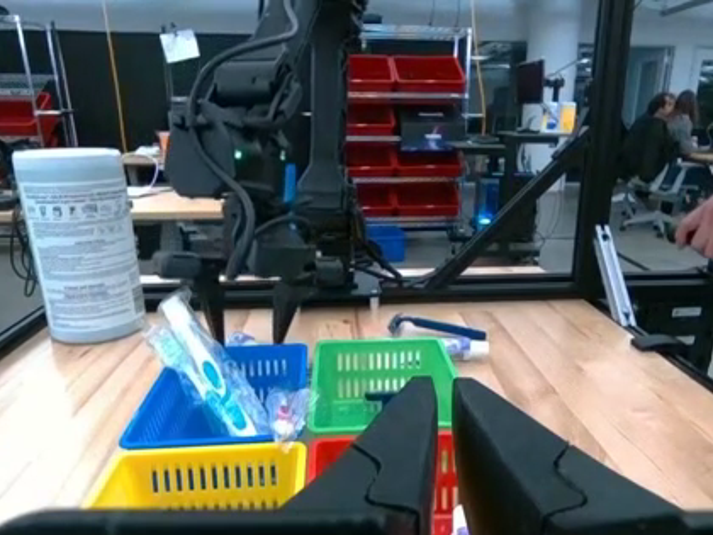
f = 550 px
Against the blue basket located at (170, 423), is the white cylindrical container located at (72, 179) down or up in the picture?
A: up
B: down
A: up
The blue basket located at (170, 423) stays put while the white cylindrical container located at (72, 179) is moved to it. Is that move closer to the camera or farther from the camera?
A: closer
B: farther
A: closer
Toward which side of the image, left or right, must the white cylindrical container located at (72, 179) move to be horizontally centred?
A: right
B: left
A: right
Please say which way the blue basket located at (170, 423) must be moved horizontally for it to be centred in this photo.
A: left
B: right
B: right
